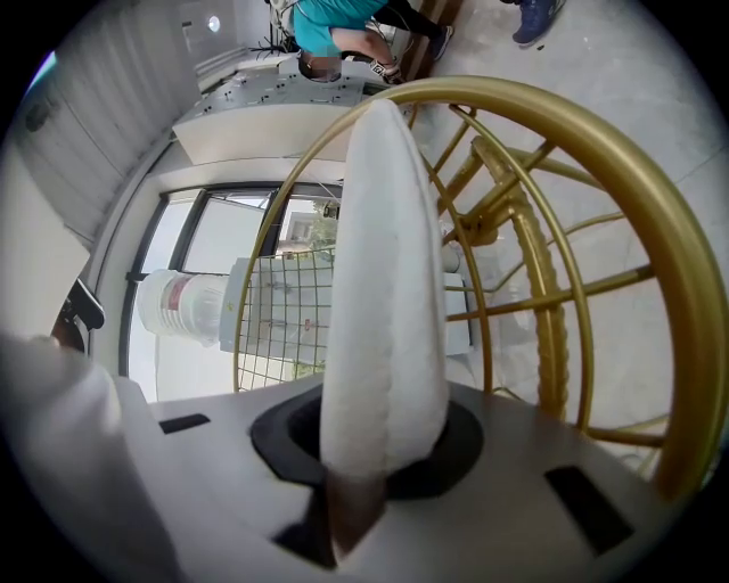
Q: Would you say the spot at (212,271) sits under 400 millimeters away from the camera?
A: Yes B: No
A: B: No
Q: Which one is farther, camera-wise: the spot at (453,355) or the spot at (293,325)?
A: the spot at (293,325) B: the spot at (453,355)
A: B: the spot at (453,355)
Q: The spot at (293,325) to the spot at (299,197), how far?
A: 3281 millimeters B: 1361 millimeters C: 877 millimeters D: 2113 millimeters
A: B: 1361 millimeters
